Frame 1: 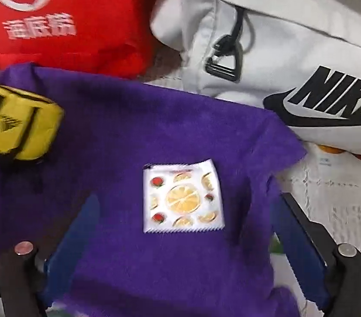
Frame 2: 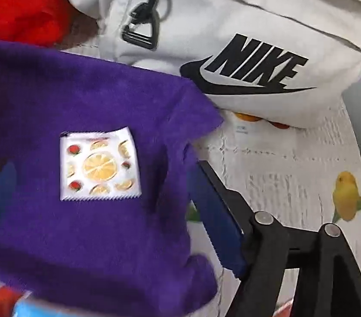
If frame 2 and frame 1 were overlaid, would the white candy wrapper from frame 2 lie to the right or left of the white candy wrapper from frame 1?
left

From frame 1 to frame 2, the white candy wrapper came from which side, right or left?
right

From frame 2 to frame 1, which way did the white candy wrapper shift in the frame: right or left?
right

